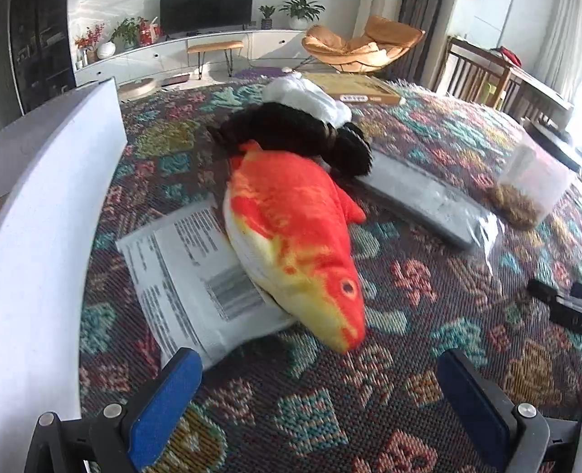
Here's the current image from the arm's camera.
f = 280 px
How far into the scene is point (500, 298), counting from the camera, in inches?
7.7 inches.
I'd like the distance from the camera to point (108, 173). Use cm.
26.5 centimeters.
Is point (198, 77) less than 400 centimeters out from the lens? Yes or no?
Yes.
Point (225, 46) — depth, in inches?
79.2 inches.
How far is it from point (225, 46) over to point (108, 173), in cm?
240.8 centimeters.
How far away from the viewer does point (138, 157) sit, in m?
0.306 meters.
